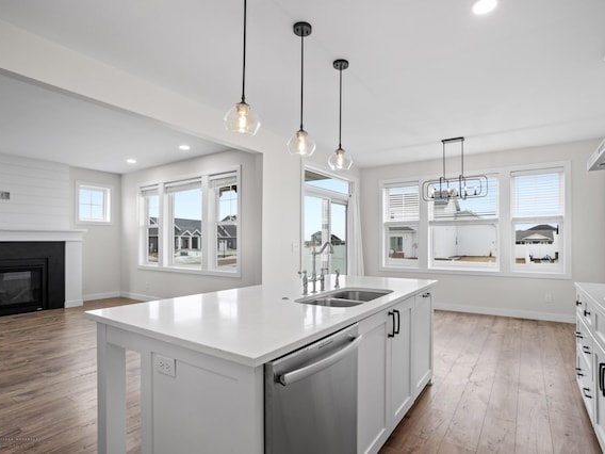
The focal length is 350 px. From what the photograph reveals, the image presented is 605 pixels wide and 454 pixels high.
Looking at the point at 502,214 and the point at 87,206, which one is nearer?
the point at 502,214

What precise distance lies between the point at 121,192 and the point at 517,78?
7313 millimetres

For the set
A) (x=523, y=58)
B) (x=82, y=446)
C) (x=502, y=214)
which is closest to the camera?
(x=82, y=446)

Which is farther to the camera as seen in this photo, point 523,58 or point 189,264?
point 189,264

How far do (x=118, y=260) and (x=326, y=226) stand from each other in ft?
14.9

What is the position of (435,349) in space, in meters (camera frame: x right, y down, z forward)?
(1.48, 1.36, 3.81)

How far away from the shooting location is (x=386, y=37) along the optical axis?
98.8 inches

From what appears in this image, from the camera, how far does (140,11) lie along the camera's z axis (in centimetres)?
229

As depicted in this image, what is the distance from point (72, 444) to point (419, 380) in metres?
2.32

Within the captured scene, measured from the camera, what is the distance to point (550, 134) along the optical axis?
4611mm

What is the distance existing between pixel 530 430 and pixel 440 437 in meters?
0.63

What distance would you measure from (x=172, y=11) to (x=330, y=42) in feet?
3.59

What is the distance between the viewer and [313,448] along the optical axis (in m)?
1.39

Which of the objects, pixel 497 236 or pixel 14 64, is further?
pixel 497 236

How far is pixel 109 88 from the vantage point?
300 cm

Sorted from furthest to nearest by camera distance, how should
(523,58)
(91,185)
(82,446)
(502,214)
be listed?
1. (91,185)
2. (502,214)
3. (523,58)
4. (82,446)

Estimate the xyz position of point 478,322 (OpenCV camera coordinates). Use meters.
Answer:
(2.59, 1.40, 4.99)

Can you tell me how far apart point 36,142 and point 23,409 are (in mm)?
4154

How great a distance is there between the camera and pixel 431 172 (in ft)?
20.1

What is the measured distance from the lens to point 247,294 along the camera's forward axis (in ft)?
7.80

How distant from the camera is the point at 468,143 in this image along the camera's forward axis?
5.11m

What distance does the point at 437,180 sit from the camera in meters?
6.07

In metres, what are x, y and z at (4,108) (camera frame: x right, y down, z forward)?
(-3.26, -1.30, 3.94)
